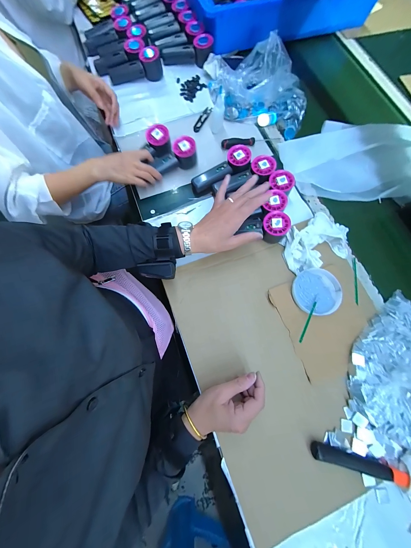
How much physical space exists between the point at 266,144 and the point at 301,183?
157 mm

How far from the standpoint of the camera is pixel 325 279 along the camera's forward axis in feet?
1.461

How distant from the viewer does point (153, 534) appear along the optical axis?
857 millimetres

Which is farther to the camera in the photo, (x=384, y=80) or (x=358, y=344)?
(x=384, y=80)

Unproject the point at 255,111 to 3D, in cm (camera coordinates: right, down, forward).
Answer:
(14.2, -45.8, 56.8)

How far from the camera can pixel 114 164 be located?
45.1cm

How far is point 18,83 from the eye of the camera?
1.322 feet

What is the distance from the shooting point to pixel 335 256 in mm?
471

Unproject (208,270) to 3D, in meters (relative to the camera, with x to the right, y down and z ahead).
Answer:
(0.007, -0.008, 0.465)

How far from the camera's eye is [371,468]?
35.0 cm

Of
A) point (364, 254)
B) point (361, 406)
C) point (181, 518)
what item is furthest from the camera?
point (181, 518)

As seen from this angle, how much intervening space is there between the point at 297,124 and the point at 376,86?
369mm

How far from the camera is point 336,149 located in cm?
50.8

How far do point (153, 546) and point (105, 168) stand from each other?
1.425m

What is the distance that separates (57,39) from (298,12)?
0.883m

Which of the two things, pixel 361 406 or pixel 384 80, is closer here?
pixel 361 406

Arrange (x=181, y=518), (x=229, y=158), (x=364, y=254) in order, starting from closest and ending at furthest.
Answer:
(x=229, y=158)
(x=364, y=254)
(x=181, y=518)

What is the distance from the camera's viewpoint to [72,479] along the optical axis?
6.47 inches

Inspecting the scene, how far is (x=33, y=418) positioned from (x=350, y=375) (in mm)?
489

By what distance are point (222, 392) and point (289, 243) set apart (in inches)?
13.25

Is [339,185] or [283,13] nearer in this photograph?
[339,185]

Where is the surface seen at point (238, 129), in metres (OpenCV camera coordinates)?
(0.095, -0.418, 0.584)

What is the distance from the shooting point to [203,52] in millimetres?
602
